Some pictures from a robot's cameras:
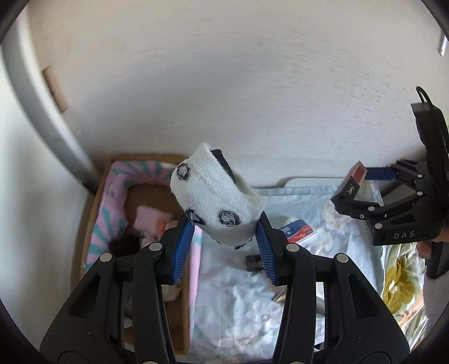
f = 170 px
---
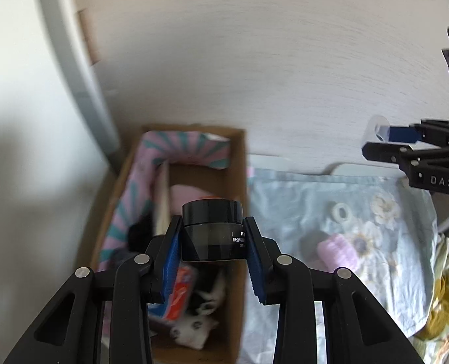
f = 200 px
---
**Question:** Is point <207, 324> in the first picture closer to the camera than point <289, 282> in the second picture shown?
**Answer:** Nope.

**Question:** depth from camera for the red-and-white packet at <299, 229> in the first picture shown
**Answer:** 0.341 metres.

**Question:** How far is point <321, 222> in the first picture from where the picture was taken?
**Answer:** 0.396 metres.

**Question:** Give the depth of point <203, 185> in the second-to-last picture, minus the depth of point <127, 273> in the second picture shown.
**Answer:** 0.031 metres.

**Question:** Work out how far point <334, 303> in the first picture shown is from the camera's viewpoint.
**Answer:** 0.048 metres.

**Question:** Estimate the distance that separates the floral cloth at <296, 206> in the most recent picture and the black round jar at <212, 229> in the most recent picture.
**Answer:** 0.340 metres.

